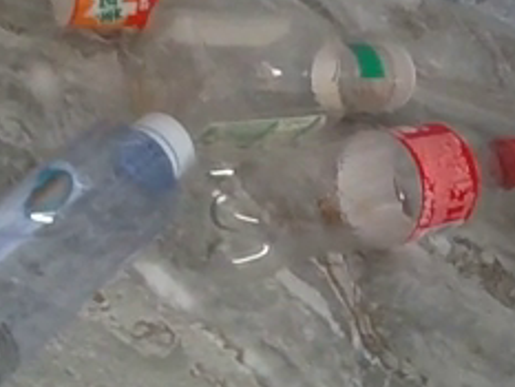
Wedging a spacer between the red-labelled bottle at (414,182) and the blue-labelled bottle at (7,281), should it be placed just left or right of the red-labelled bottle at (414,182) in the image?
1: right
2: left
2
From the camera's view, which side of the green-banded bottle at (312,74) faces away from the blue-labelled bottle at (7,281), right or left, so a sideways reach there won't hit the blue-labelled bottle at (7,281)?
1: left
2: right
2
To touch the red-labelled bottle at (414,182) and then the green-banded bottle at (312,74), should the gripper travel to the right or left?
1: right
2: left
2
